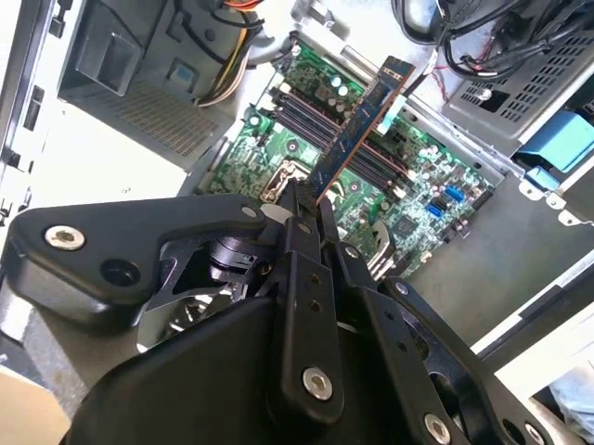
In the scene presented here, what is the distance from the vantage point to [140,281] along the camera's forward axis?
0.223ft

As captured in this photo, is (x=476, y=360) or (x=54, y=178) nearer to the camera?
(x=476, y=360)

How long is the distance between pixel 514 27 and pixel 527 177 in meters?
0.150

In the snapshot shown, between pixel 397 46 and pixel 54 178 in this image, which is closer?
pixel 54 178

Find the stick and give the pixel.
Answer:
[367,121]

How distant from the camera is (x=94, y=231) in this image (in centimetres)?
7.2

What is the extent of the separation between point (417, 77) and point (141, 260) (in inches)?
13.17

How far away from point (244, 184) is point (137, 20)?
16.8cm

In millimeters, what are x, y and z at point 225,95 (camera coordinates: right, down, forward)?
(-64, -114, 330)

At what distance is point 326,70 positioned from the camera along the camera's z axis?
1.068 feet

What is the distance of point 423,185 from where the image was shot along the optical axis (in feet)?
1.217

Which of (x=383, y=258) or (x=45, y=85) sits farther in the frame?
(x=383, y=258)

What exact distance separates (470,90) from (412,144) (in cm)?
6.6

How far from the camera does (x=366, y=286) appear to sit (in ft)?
0.362

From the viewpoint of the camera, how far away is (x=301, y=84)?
33.1 cm

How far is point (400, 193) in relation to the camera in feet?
1.168

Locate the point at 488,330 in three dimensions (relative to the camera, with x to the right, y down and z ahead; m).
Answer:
(0.143, 0.081, 0.270)

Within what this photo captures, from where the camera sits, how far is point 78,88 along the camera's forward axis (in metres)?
0.222
